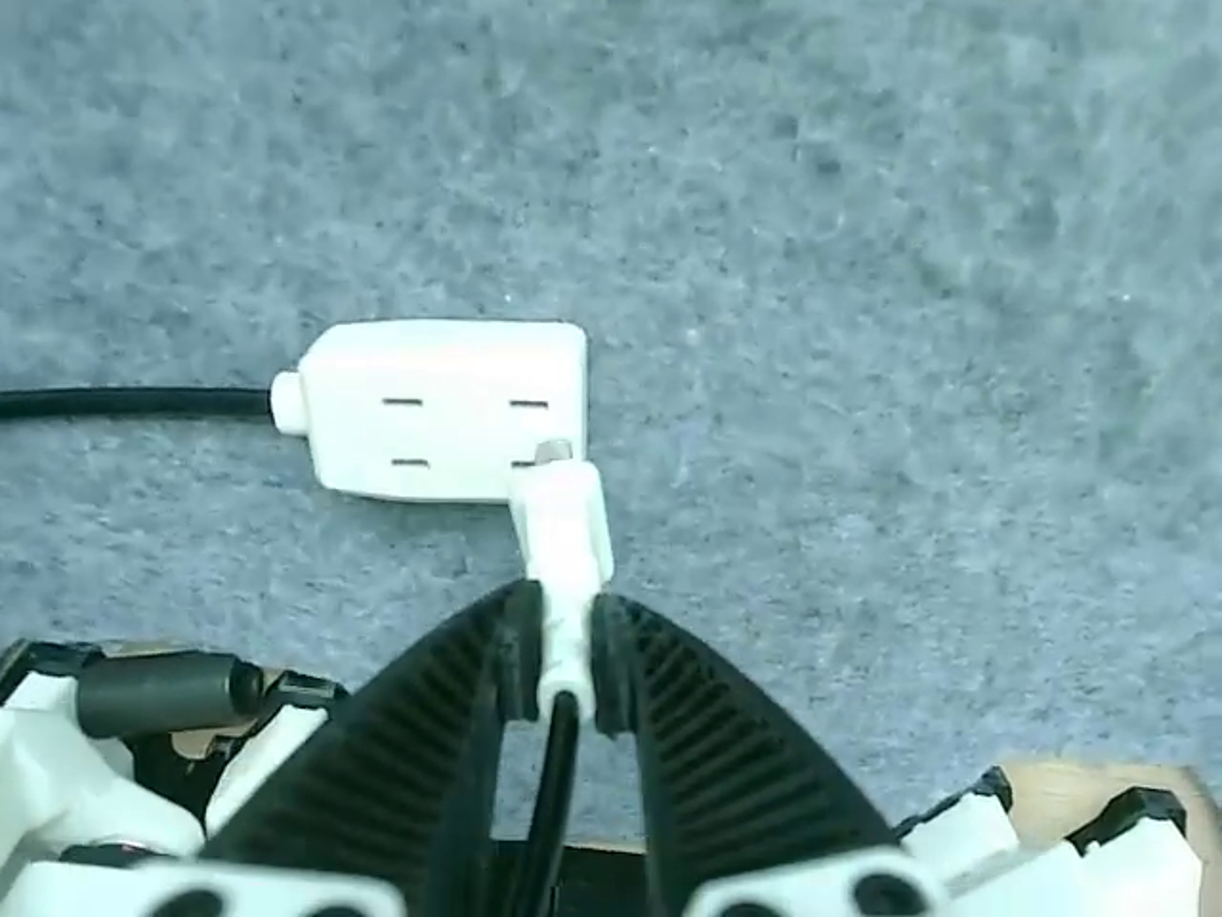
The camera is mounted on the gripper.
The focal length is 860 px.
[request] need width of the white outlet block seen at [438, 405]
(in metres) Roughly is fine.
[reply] 0.03 m
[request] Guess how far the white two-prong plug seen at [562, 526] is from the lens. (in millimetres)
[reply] 140 mm
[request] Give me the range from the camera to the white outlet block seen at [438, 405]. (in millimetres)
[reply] 148 mm
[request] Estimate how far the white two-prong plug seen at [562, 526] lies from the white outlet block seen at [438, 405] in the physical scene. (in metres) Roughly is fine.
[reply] 0.03 m
